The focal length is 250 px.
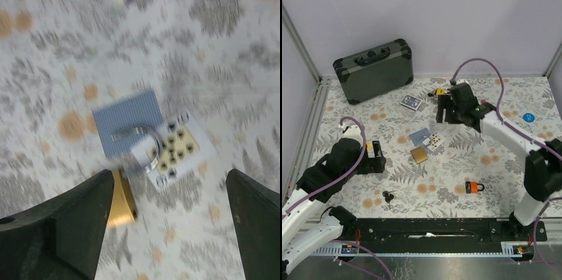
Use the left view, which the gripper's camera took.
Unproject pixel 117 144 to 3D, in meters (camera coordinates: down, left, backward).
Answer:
(0.006, 0.027, -0.323)

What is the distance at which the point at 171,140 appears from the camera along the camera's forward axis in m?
0.29

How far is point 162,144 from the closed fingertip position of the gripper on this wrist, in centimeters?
15.2

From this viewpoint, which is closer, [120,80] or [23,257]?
[23,257]

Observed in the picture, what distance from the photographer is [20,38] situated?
371 millimetres

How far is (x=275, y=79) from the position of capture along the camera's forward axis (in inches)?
9.64

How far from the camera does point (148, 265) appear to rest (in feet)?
1.05

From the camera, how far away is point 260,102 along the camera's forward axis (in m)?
0.25

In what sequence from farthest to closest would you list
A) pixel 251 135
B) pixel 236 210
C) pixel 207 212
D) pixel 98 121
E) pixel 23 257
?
1. pixel 98 121
2. pixel 207 212
3. pixel 251 135
4. pixel 236 210
5. pixel 23 257

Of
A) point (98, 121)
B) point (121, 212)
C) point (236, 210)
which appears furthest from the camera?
point (98, 121)

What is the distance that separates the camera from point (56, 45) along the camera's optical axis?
13.67 inches

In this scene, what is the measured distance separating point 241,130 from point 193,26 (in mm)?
126

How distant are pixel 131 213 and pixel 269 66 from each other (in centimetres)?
22.6

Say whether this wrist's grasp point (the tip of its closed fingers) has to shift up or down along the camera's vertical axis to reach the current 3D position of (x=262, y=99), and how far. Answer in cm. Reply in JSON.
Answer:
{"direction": "up", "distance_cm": 6.3}

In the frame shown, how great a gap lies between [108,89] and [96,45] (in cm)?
5.8

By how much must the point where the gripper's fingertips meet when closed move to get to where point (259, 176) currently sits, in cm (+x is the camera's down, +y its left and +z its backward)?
(1.9, -11.1, -11.0)

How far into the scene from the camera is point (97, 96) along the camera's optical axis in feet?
1.08

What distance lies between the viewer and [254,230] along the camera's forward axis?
0.09 metres

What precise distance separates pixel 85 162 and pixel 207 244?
0.18m

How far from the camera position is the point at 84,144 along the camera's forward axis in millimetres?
342

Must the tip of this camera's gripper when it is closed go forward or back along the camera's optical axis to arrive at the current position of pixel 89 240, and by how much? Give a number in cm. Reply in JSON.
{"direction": "back", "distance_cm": 3.8}

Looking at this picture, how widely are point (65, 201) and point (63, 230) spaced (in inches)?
0.60

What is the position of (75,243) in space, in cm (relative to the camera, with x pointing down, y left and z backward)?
(3.8, 2.3, -9.5)

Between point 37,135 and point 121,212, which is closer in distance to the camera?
point 121,212

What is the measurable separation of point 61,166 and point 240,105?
246mm

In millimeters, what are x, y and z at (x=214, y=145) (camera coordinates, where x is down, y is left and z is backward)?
(6, -84, -275)

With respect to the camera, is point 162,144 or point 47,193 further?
point 47,193
